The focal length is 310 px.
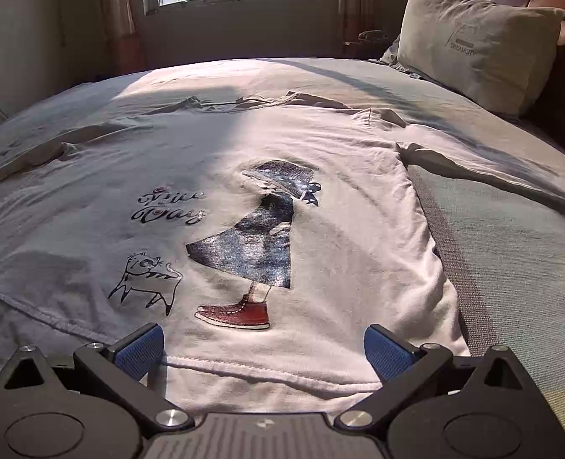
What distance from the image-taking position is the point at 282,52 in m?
2.207

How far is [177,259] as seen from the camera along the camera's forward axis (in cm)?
19.0

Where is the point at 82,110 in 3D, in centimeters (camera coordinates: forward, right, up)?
(64.4, -50.6, 32.0)

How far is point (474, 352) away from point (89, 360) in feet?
0.559

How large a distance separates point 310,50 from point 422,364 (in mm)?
2572

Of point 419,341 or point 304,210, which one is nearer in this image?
point 419,341

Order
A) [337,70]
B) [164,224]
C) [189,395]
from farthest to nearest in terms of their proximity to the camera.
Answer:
[337,70] > [164,224] > [189,395]

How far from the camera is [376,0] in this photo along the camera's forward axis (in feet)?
6.072

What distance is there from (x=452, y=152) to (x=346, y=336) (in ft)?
0.990

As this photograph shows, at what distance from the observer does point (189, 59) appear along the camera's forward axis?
7.332 feet

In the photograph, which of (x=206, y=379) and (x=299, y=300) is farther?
(x=299, y=300)

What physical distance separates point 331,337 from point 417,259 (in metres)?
0.083

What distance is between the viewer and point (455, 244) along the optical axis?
202 millimetres

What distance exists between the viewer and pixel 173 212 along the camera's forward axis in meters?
0.234

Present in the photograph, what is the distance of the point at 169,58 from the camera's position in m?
2.222

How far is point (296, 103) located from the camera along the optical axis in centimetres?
48.1

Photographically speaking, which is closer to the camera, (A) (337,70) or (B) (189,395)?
(B) (189,395)

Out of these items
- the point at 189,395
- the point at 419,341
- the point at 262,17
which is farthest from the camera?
the point at 262,17

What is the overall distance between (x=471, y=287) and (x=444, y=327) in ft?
0.152

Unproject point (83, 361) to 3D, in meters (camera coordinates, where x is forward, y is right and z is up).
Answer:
(0.067, -0.054, -0.035)

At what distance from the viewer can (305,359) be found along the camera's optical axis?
5.28 inches

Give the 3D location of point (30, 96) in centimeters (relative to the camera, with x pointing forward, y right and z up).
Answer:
(158.6, -182.1, 104.4)

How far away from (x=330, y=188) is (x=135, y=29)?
276.3cm
